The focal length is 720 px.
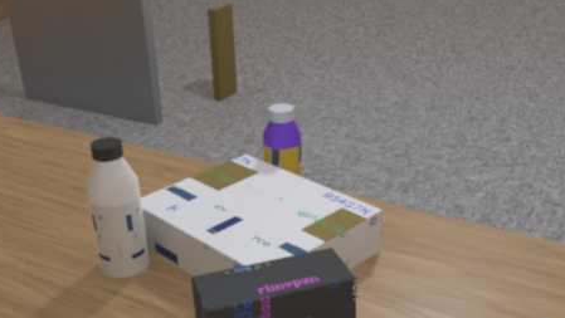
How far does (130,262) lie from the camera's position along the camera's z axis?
71.7cm

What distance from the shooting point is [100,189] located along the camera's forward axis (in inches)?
26.89

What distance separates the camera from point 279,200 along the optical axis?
0.76 m

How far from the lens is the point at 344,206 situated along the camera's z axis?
0.74 m

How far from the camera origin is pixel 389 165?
2.44 meters

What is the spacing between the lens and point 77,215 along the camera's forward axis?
84.5cm

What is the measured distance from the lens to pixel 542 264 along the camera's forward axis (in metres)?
0.72

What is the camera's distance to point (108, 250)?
710mm

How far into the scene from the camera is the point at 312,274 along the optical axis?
0.41 meters
